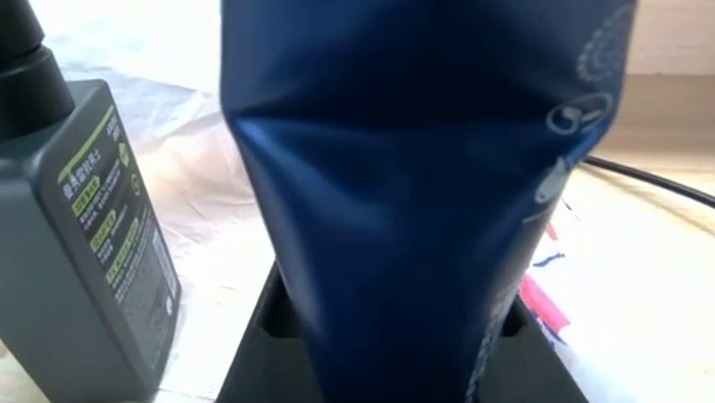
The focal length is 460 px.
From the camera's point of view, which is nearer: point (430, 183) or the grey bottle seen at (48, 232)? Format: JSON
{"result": "point (430, 183)"}

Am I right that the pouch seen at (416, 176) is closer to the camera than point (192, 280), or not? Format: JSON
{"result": true}

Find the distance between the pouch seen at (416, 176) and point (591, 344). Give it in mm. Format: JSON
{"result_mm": 160}

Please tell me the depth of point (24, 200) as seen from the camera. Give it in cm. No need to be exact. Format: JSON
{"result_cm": 10}

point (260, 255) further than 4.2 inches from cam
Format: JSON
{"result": true}

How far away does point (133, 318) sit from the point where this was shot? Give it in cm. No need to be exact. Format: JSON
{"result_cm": 15}

